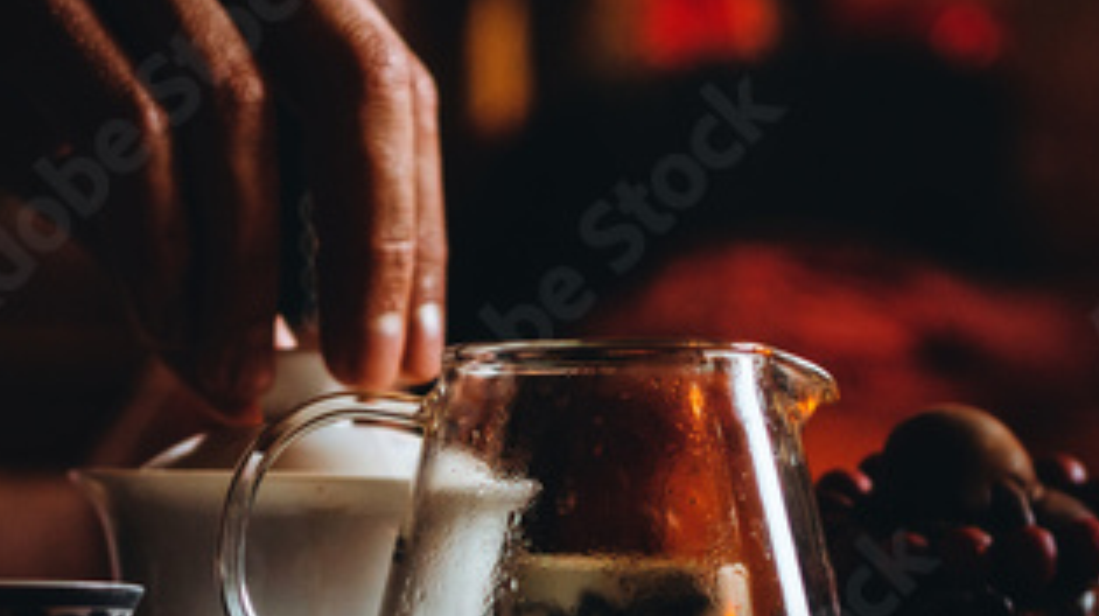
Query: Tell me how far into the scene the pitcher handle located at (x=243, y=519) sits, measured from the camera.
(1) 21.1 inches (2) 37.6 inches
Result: (1) 21.1 inches
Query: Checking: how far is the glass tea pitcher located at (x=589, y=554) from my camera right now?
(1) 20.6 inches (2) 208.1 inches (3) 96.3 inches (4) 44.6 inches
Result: (1) 20.6 inches
